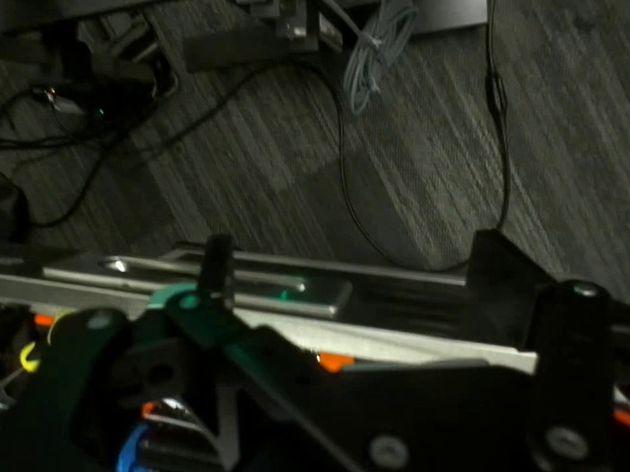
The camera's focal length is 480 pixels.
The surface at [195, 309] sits 11.2 cm from the camera.
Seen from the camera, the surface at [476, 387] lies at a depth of 9.1 cm.
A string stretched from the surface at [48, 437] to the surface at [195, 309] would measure 4.3 cm.
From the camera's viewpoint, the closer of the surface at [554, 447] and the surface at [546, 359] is the surface at [554, 447].
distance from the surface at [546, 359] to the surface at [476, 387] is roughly 1.4 cm
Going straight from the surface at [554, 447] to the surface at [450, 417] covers 1.7 cm.
